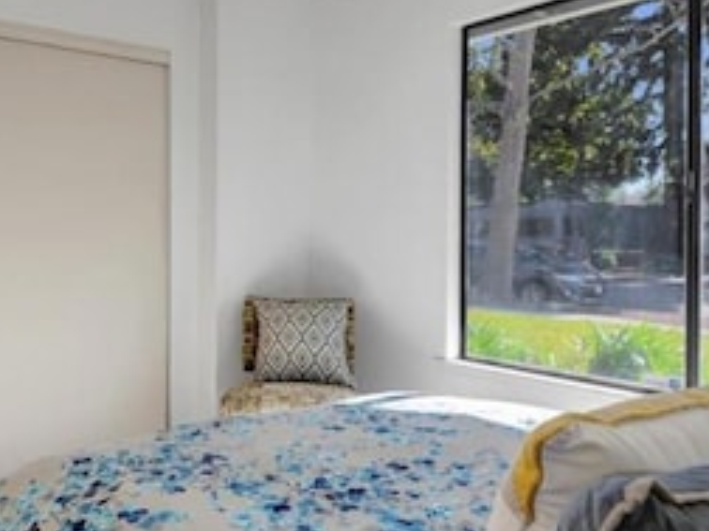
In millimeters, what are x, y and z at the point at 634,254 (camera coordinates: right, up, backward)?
(989, 54, -3027)

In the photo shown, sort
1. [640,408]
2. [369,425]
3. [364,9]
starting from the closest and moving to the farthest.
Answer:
[640,408] → [369,425] → [364,9]

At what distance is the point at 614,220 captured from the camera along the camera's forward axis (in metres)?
3.08

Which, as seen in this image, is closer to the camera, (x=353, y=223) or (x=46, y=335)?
(x=46, y=335)

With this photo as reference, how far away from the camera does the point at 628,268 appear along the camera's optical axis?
304cm

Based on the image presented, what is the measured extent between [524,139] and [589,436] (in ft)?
8.39

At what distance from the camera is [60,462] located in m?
1.40

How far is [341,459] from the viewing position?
1500mm

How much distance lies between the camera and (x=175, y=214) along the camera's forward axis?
3.59 meters

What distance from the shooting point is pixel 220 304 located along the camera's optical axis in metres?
3.61

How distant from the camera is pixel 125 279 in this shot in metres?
3.44

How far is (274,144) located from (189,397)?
1383 millimetres

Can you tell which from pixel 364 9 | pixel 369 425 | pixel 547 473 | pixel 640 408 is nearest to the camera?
pixel 547 473

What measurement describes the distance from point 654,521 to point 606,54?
2.74 m

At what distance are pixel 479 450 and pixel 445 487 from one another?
261 millimetres

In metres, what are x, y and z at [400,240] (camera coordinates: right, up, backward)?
(0.18, 0.13, -3.57)

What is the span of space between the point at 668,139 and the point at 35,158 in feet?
8.33

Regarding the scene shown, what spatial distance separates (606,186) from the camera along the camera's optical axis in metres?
3.10

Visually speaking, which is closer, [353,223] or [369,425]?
[369,425]

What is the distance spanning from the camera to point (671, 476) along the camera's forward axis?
0.76 metres

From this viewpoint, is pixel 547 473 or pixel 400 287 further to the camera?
pixel 400 287

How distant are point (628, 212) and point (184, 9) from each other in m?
2.23

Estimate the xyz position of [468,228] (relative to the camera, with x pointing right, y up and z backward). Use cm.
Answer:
(46, 17, -345)
